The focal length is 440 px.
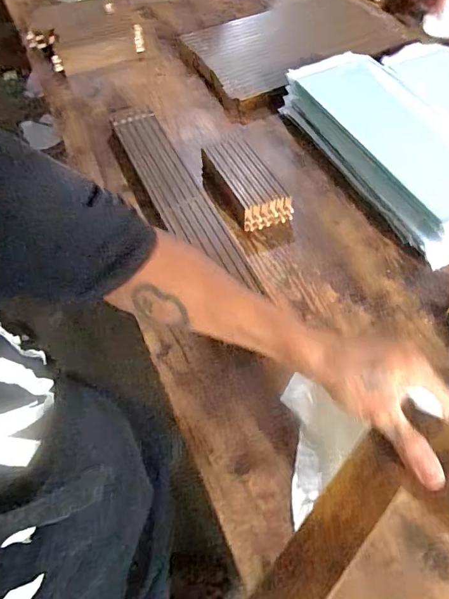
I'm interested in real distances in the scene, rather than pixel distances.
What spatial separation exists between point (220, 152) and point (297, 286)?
0.324 m

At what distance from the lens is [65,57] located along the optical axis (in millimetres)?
1067

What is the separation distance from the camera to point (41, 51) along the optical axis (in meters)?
1.089

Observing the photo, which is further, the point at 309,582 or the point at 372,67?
the point at 372,67

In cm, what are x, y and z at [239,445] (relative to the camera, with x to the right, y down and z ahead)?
(2.4, 18.9, 63.0)

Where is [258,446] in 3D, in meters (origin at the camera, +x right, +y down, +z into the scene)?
(0.049, 0.191, 0.628)

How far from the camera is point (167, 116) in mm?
1034

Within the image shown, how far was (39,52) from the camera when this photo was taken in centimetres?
109.6

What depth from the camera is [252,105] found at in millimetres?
993

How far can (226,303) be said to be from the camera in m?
0.402

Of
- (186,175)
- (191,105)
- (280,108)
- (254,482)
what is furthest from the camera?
(191,105)

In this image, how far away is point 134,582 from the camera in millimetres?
471

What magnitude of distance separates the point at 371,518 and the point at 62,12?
126.7 centimetres

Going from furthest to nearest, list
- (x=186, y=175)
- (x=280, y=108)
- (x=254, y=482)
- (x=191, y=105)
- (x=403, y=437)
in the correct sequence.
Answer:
(x=191, y=105) > (x=280, y=108) > (x=186, y=175) > (x=254, y=482) > (x=403, y=437)

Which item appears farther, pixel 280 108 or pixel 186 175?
pixel 280 108

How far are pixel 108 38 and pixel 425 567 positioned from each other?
1.195m

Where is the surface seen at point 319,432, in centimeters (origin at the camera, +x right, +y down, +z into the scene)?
(13.2, 17.5, 62.4)

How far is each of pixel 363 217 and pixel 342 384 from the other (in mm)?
546

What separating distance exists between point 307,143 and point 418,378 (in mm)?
685

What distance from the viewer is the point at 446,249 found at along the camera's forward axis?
0.754 meters

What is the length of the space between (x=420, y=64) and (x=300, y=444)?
0.916 m

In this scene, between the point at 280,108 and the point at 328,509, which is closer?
the point at 328,509

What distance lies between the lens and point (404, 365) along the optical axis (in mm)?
352
